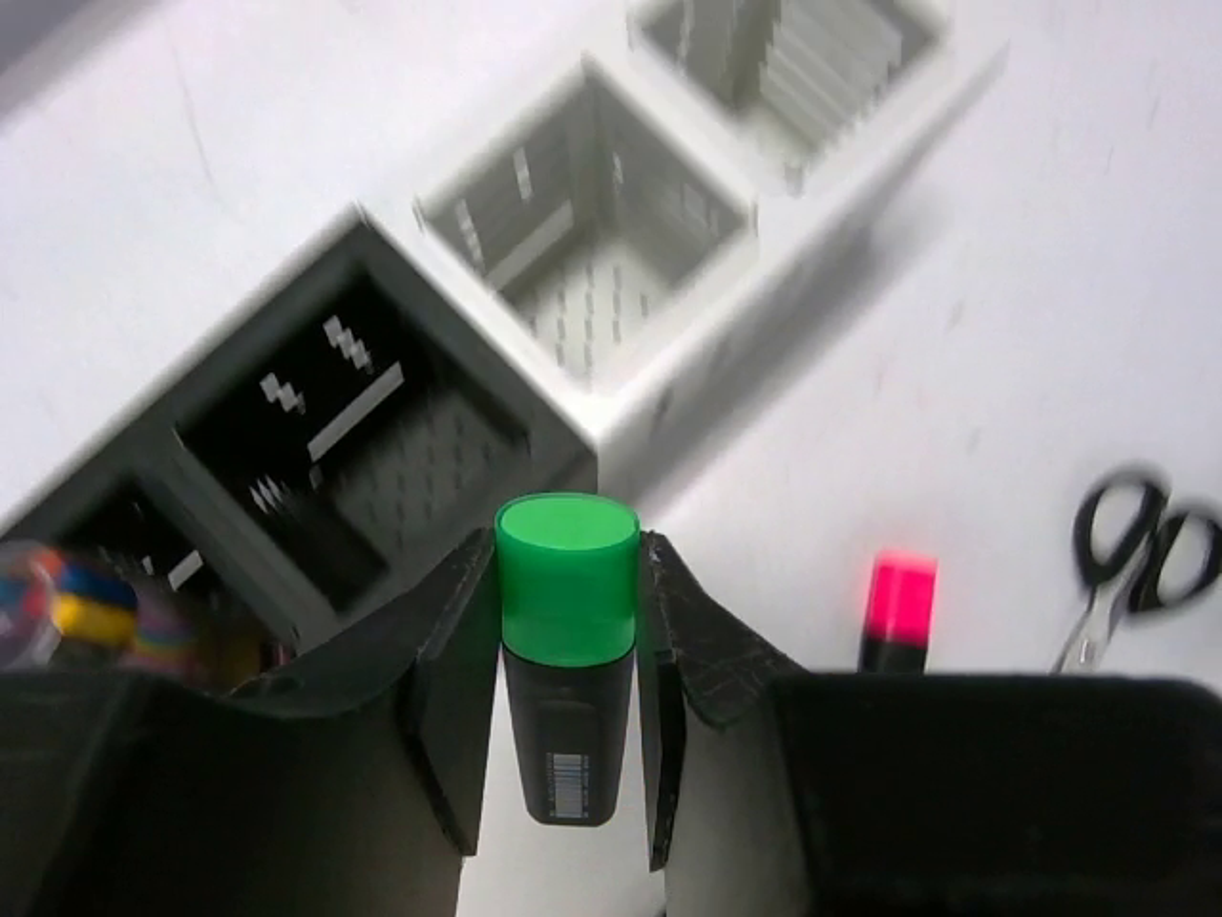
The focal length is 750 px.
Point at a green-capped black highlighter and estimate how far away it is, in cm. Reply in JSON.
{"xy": [566, 545], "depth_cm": 13.2}
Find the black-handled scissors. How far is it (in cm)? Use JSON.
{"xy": [1138, 554], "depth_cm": 33.8}
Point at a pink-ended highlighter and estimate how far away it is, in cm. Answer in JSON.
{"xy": [902, 587], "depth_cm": 32.6}
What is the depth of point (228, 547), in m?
0.215
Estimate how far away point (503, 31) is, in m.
0.385
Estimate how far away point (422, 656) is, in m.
0.085
